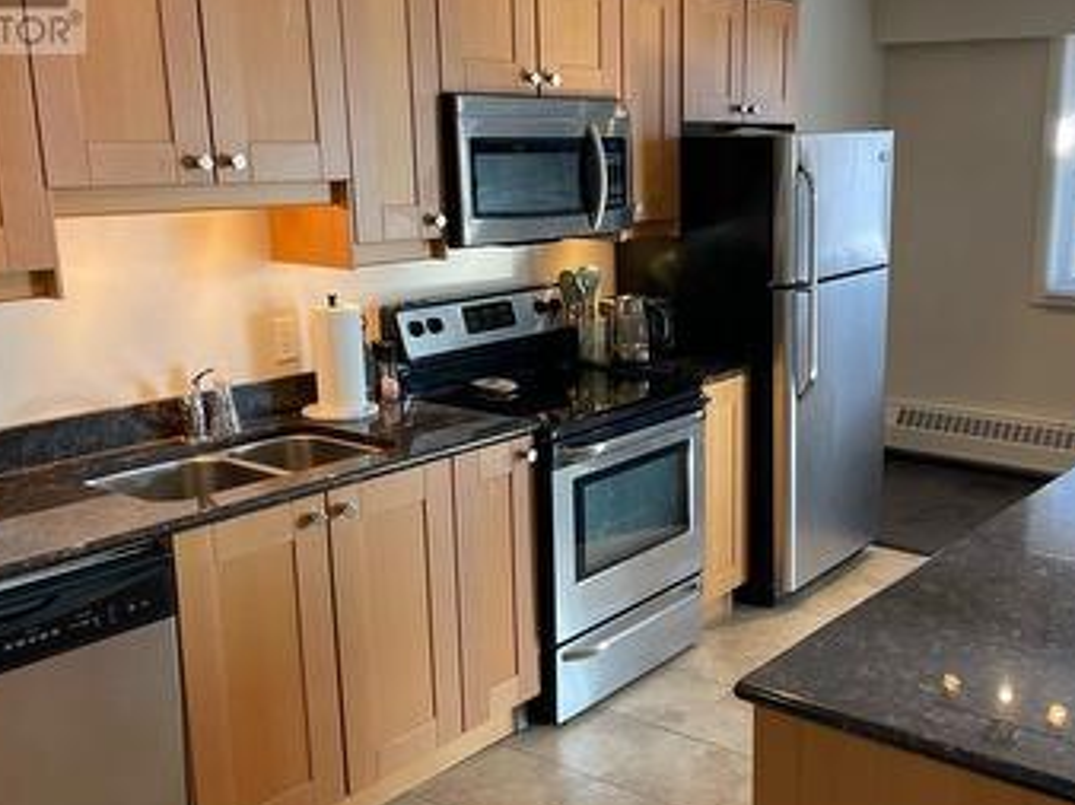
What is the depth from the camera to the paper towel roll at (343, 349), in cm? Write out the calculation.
Opposite edges: (336, 293), (335, 422)
Actual size across the line of sight: about 33.9 cm
Size in pixels = sqrt((336 - 335)^2 + (422 - 293)^2) = 129 px
Focal length: about 1180 px
Depth = focal length * actual size / size in pixels = 1180 * 33.9 / 129 = 310.1 cm
